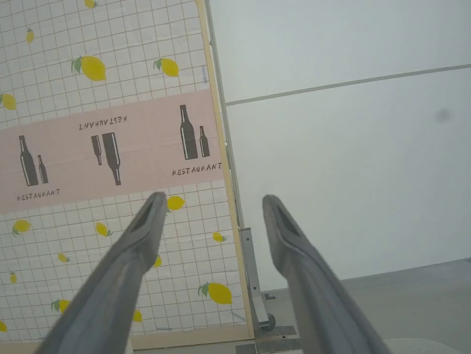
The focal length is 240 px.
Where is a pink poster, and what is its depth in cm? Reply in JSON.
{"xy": [138, 147], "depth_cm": 85.3}
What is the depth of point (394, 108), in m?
0.954
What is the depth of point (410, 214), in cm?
99.2
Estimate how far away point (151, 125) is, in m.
0.843
